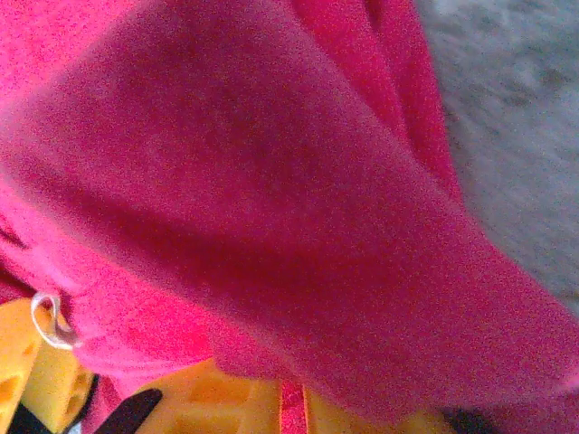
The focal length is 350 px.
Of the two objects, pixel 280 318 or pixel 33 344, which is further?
pixel 33 344

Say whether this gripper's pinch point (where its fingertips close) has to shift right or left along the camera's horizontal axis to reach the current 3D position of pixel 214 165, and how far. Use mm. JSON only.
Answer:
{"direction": "left", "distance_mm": 19}

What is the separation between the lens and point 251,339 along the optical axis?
79 mm

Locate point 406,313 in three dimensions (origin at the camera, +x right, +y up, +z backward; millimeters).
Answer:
(24, -20, -73)

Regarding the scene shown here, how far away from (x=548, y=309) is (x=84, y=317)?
0.140 m

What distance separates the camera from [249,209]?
0.084 metres

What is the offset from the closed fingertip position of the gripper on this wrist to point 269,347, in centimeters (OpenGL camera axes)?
(-0.6, 0.7, 1.6)

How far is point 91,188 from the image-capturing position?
0.297ft

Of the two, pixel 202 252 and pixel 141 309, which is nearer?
pixel 202 252

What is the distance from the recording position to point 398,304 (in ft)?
0.242

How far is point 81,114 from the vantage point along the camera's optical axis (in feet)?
0.295

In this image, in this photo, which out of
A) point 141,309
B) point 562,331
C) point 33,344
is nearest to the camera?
point 562,331

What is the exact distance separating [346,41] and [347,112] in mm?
16

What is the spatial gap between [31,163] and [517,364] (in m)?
0.125

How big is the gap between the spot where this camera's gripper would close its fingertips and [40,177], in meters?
0.082

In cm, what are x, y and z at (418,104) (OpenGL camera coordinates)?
(3.1, 2.7, -8.5)

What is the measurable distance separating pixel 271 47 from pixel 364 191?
3.9 cm

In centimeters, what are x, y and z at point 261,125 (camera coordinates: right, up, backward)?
(-0.7, 2.2, -8.2)

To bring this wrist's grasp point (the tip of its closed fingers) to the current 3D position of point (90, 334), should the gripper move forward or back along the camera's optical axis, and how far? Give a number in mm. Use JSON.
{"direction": "forward", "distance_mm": 35}

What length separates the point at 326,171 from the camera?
8.1 cm

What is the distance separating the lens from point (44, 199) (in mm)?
94

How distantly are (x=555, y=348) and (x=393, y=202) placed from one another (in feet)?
0.142

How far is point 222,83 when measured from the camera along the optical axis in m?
0.083

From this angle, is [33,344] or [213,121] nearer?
[213,121]

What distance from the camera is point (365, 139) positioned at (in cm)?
8.2

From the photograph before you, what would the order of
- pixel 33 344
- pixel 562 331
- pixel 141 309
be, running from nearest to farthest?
pixel 562 331, pixel 141 309, pixel 33 344

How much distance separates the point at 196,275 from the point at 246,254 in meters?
0.013
